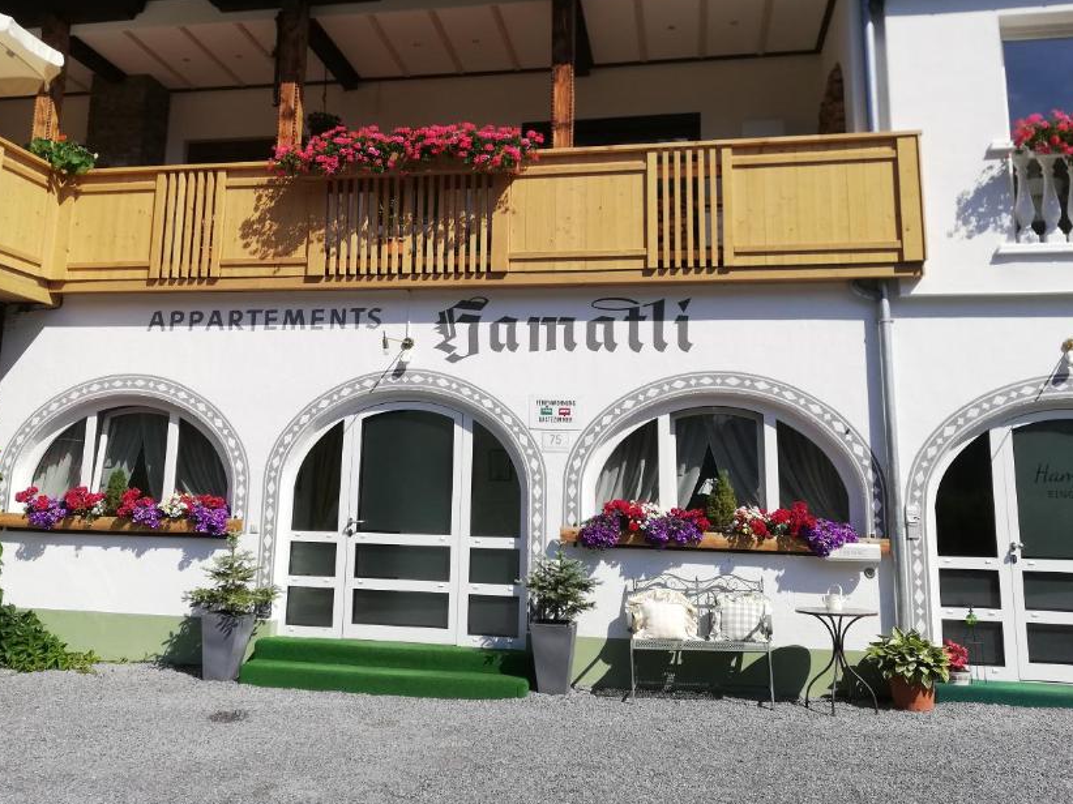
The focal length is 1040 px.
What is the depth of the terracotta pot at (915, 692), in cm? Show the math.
Edge pixels: (890, 695), (935, 695)
True size ≈ 31.8 cm
Apparent size = 935 - 890 = 45 px
Distance from the camera = focal length · true size / apparent size = 1040 · 31.8 / 45 = 734.9 cm
